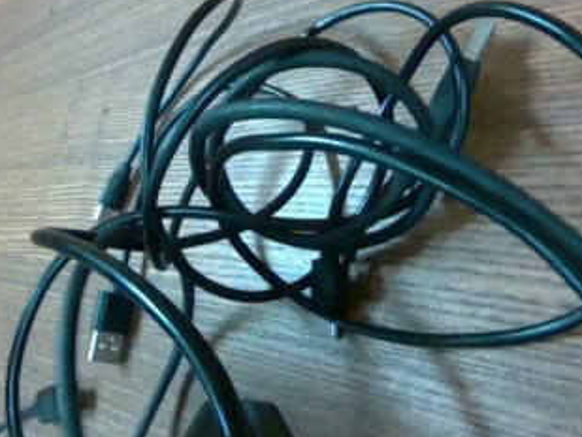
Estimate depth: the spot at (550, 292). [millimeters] I'd say 150 mm.
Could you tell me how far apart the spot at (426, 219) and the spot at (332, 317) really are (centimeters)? Just about 3.9 cm.
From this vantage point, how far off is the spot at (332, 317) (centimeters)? The spot at (332, 317) sits about 17.9 cm away.
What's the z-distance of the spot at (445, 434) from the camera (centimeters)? Somewhere near 15.6 cm.
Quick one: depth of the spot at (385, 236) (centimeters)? I'd say 16.6 cm.
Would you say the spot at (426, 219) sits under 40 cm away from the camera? yep
